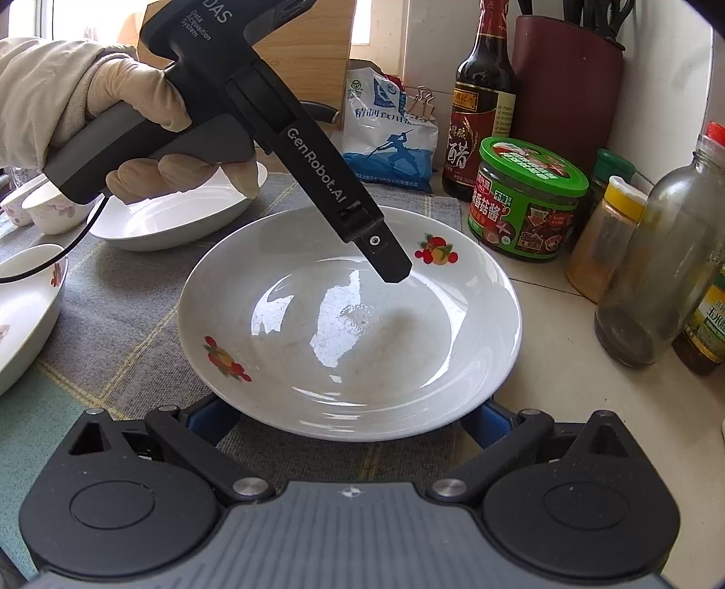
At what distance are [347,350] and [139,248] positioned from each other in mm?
189

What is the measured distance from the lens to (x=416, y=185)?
0.333 metres

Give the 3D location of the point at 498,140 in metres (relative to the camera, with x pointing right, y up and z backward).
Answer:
(0.137, 0.158, -0.263)

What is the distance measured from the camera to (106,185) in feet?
0.473

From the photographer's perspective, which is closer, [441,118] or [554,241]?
[554,241]

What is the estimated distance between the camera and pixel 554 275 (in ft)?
0.818

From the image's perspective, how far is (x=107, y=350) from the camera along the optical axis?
0.562 feet

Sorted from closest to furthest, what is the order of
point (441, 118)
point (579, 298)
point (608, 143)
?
point (579, 298)
point (608, 143)
point (441, 118)

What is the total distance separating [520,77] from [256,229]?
11.93 inches

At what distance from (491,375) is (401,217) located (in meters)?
0.131

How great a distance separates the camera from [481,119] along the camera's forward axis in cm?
27.7

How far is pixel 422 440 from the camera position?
0.143m

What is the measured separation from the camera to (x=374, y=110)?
33.9cm

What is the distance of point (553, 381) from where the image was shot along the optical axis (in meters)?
0.171

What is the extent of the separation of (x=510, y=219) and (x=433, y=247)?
3.67 inches

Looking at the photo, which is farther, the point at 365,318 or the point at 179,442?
the point at 365,318

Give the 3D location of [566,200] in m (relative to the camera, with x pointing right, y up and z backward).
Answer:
(0.170, 0.087, -0.216)

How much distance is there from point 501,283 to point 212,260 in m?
0.153

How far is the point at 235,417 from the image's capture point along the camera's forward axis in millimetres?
121

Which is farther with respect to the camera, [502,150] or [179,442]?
[502,150]

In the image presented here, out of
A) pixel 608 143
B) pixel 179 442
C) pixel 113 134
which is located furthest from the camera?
pixel 608 143

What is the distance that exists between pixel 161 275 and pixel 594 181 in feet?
1.221

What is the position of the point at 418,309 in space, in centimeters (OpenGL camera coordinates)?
(3.7, 0.1, -18.3)
